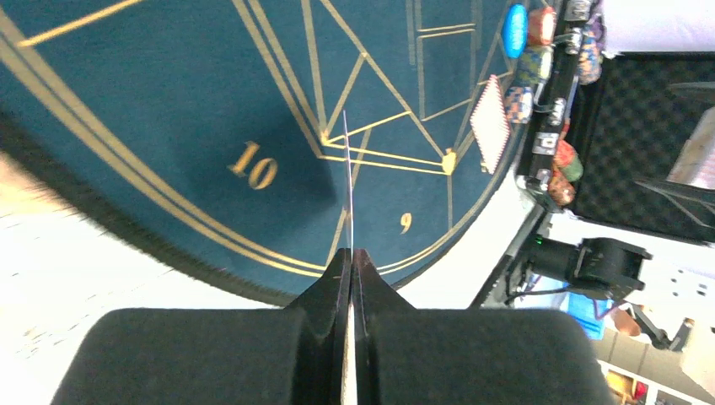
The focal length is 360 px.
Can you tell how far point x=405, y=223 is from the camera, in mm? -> 288
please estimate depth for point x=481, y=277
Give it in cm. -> 46.6
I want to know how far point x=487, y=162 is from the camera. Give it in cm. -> 39.4
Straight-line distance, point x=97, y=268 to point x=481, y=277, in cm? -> 42.4
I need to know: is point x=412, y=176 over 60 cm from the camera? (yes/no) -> No.
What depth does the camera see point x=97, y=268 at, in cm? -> 13.4
